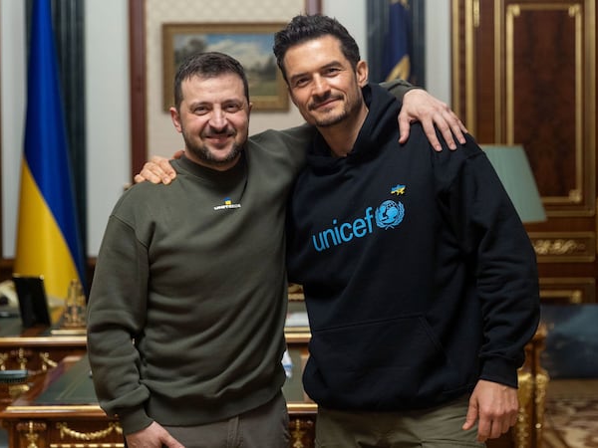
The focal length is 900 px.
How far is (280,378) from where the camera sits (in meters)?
1.98

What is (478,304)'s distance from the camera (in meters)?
1.83

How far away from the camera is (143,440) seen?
1839mm

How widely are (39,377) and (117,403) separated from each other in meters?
1.02

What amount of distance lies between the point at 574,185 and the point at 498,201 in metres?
4.23

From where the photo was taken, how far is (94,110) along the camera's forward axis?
5572 millimetres

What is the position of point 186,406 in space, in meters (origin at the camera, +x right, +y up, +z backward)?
(-0.23, -0.38, -1.87)

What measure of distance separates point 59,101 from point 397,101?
3346 millimetres

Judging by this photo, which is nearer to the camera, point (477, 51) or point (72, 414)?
point (72, 414)

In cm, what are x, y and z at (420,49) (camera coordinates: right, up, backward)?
(74, 107, -553)

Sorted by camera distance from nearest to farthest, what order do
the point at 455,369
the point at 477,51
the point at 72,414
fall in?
the point at 455,369, the point at 72,414, the point at 477,51

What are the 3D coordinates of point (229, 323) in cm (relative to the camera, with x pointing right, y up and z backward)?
(-14, -20, -186)

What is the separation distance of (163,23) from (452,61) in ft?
5.94

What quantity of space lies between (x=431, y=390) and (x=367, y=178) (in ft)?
1.47

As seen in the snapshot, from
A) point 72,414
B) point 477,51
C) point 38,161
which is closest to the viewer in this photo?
point 72,414

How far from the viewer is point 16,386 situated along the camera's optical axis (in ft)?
10.2

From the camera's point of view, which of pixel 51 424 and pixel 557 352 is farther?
pixel 557 352

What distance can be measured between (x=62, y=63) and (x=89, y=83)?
20cm

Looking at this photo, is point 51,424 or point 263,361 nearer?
point 263,361

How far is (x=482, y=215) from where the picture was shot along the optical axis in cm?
175

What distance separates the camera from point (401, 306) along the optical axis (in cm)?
180

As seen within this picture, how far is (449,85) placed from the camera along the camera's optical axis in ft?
18.6

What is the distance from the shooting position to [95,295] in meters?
1.86
